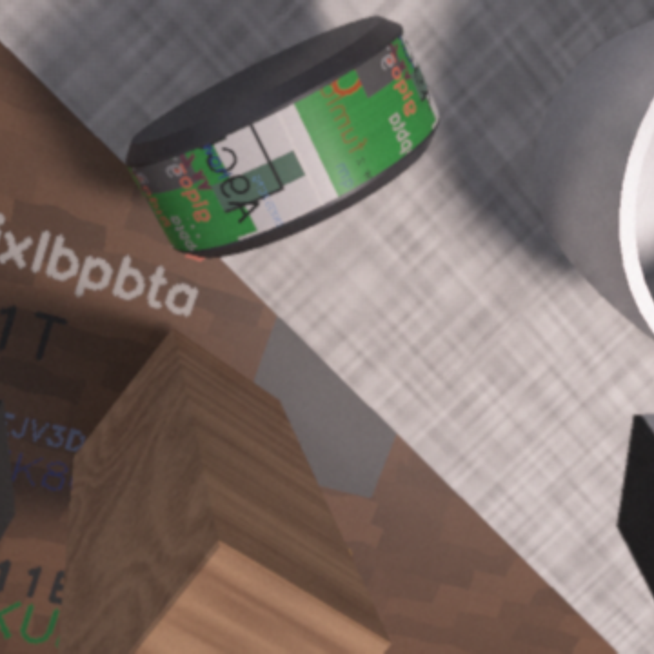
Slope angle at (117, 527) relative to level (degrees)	90°
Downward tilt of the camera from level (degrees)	69°
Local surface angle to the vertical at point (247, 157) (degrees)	71°
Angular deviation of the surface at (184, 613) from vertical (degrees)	90°
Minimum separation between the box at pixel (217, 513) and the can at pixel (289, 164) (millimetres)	36mm
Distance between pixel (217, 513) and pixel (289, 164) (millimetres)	85mm
